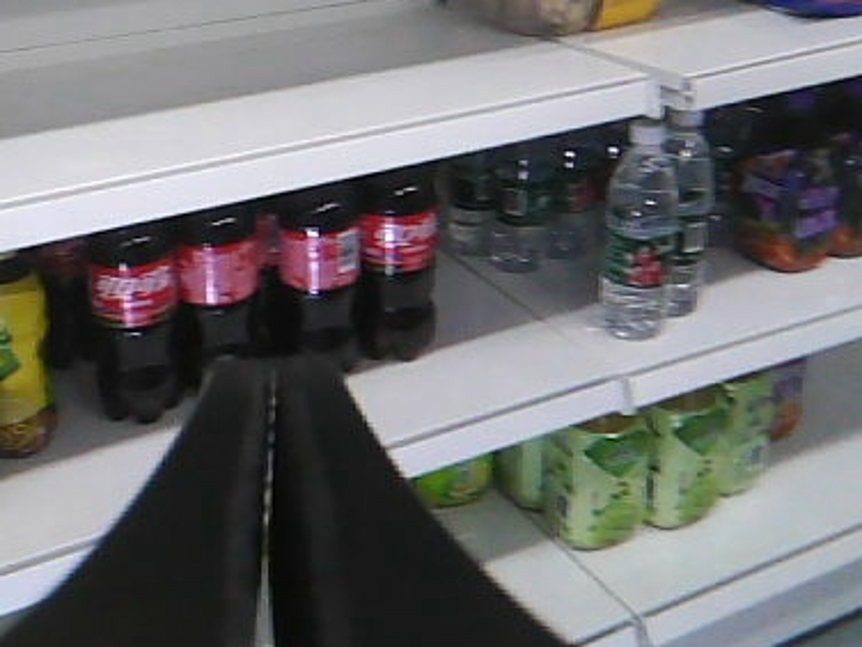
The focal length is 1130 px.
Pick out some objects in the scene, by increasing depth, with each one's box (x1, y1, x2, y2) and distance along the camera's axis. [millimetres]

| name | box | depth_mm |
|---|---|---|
| dark soda bottle | [87, 223, 181, 422] | 987 |
| dark soda bottle | [174, 204, 264, 390] | 1013 |
| dark soda bottle | [34, 236, 92, 369] | 1026 |
| dark soda bottle | [271, 181, 360, 369] | 1034 |
| dark soda bottle | [355, 165, 438, 360] | 1063 |
| clear water bottle | [601, 119, 679, 340] | 1102 |
| clear water bottle | [665, 108, 715, 317] | 1105 |
| clear water bottle | [488, 142, 555, 273] | 1285 |
| clear water bottle | [445, 151, 495, 255] | 1312 |

